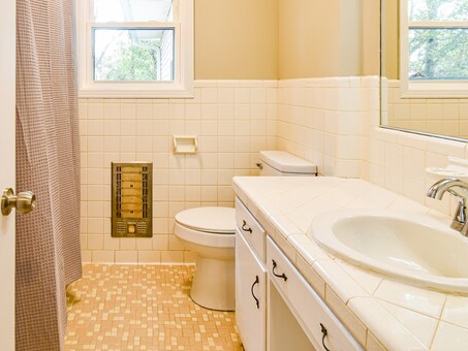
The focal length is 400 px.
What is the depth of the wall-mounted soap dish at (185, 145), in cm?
274.8
